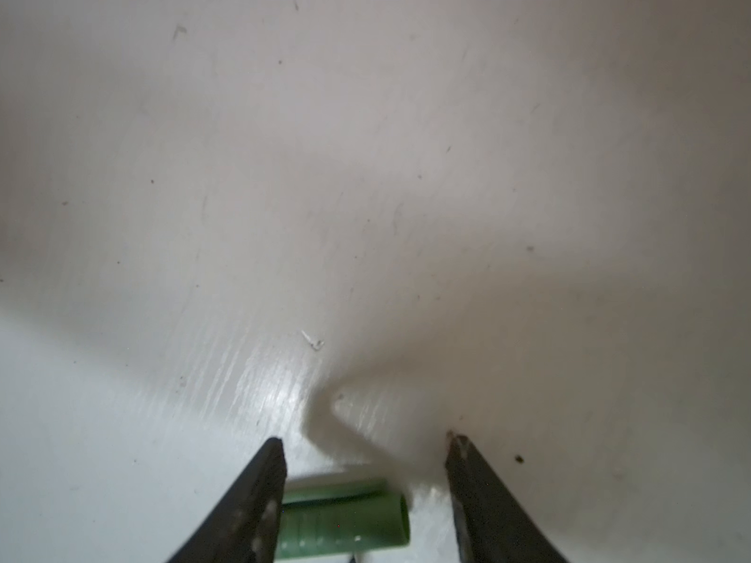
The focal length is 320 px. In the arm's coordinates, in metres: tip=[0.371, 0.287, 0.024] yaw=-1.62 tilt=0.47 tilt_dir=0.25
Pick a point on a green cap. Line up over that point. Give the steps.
Green cap: pixel (344, 524)
Where the gripper would land: (368, 438)
Error right in the picture: about -0.007 m
Error up in the picture: about -0.023 m
Picture right, in the arm's axes = (cos(yaw), sin(yaw)) = (cos(-1.62), sin(-1.62)) = (-0.049, -0.999)
Picture up, in the arm's axes = (-sin(yaw), cos(yaw)) = (0.999, -0.049)
Move = error right * picture right + error up * picture up = -0.007 * (-0.049, -0.999) + (-0.023) * (0.999, -0.049) = (-0.023, 0.008) m
Target = tip + move = (0.371, 0.287) + (-0.023, 0.008) = (0.348, 0.295) m
Length of the move = sqrt((-0.023)^2 + 0.008^2) = 0.024 m
Lined up before moving (within 0.02 m)? 0.024 >= 0.02, so no
